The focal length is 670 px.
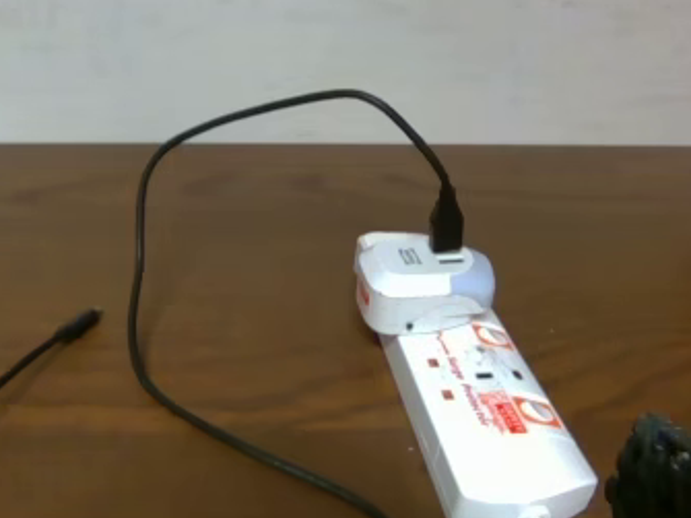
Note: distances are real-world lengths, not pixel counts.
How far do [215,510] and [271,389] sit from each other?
3.00 inches

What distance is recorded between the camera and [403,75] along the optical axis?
0.592 meters

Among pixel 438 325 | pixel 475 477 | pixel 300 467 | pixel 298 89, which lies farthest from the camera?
pixel 298 89

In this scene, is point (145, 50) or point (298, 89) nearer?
point (145, 50)

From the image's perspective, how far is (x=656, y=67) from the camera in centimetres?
62.9

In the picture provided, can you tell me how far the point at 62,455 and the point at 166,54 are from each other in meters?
0.362

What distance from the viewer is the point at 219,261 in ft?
1.444

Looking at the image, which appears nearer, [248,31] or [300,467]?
[300,467]

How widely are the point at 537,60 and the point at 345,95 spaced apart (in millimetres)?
173

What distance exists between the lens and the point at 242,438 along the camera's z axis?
315 millimetres

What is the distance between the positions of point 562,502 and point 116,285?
274 mm

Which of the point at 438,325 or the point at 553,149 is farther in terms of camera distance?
the point at 553,149

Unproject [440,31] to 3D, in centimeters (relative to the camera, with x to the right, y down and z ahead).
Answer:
(7.8, -19.3, 57.6)

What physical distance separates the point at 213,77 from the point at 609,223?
0.336 metres

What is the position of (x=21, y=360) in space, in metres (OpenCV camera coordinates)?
(-0.173, 0.054, 0.340)

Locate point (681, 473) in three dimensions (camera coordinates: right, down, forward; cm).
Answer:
(4.1, 2.6, 8.8)

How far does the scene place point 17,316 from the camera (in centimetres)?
37.5

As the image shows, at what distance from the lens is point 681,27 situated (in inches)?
24.13

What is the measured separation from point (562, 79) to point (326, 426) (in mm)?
430

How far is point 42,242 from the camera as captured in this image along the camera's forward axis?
44.3 cm

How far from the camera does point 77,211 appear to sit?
0.481 m

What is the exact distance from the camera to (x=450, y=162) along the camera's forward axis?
0.599 metres

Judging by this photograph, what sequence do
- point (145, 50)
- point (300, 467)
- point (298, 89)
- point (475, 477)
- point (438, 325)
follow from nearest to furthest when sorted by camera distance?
point (475, 477) → point (300, 467) → point (438, 325) → point (145, 50) → point (298, 89)
